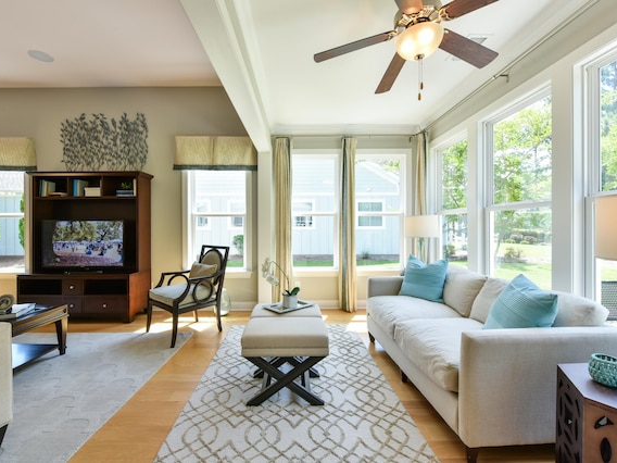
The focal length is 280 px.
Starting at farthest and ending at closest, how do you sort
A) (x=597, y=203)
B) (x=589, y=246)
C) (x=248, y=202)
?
1. (x=248, y=202)
2. (x=589, y=246)
3. (x=597, y=203)

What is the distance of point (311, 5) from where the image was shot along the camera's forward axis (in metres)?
1.96

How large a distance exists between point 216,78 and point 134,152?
154 cm

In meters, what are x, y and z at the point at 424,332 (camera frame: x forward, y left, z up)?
(2.01, -0.79, -0.70)

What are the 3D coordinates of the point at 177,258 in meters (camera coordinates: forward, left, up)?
(4.00, 1.88, -0.38)

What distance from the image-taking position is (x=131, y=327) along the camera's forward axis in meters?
3.30

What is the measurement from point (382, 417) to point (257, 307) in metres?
1.28

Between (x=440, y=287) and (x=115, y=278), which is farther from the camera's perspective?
(x=115, y=278)

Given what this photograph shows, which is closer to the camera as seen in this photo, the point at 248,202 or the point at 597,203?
the point at 597,203

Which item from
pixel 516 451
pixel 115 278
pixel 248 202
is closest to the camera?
pixel 516 451

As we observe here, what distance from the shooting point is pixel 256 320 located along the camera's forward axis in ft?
7.09

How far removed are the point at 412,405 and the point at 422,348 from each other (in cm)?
44

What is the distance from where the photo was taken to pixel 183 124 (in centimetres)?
394

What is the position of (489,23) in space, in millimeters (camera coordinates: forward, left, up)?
(2169, -1330, 1538)

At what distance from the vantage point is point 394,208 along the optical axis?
4.43 m

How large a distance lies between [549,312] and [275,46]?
2648 millimetres

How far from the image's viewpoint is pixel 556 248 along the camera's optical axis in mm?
2190

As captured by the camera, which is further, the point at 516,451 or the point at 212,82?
the point at 212,82

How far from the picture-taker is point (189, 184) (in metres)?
4.00

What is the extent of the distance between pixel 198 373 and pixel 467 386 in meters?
1.95

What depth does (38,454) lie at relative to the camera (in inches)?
56.7

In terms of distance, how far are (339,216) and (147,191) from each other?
2.72 m

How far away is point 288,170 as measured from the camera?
407 centimetres
